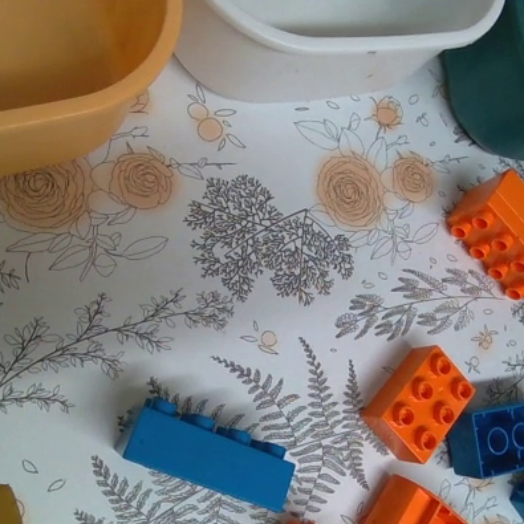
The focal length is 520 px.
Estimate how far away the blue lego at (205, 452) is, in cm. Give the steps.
Actual span ~ 6.5 cm
Opposite edges: (129, 423), (290, 486)
Apparent span = sqrt((290 - 129)**2 + (486 - 423)**2) = 173 px
Depth = focal length * actual span / apparent span = 520 * 6.5 / 173 = 19.5 cm
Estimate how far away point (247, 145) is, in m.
0.25
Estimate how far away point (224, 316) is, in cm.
23.2
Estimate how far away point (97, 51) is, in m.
0.23
